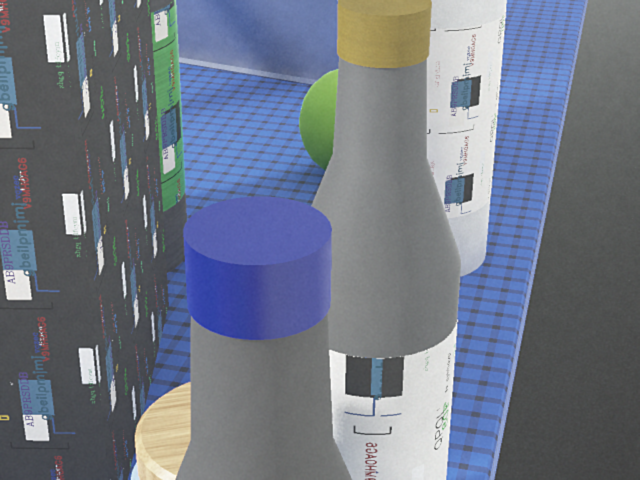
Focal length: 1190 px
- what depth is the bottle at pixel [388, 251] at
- 39.5 cm.
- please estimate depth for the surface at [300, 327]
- 23.9 cm.
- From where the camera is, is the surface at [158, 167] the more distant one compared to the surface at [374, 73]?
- Yes.
